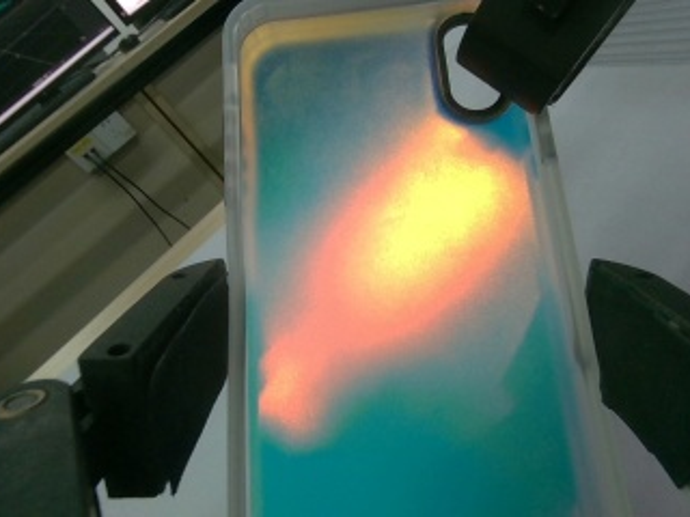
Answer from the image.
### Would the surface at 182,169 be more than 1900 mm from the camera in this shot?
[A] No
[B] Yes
A

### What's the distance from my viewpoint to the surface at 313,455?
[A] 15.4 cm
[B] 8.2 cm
B

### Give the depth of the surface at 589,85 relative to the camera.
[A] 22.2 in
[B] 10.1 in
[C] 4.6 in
B

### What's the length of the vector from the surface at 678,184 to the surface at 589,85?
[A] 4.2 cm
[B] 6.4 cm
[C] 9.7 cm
C

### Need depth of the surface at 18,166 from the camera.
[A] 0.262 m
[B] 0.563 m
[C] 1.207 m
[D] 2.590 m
C

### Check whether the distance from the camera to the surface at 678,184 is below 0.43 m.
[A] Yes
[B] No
A

